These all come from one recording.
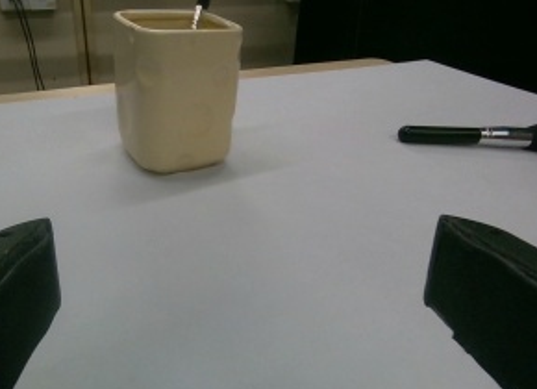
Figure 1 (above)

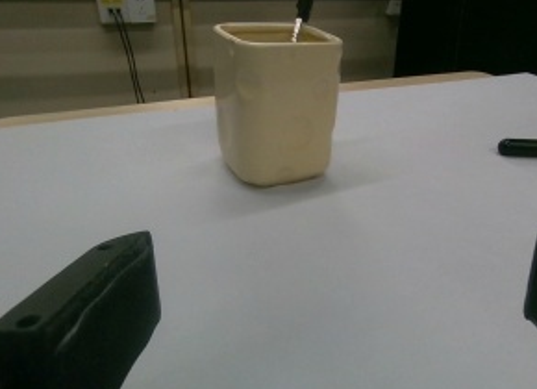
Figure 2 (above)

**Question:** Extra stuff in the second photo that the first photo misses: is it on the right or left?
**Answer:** left

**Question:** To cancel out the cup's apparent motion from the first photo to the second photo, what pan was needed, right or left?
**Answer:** right

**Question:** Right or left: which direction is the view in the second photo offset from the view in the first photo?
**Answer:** left

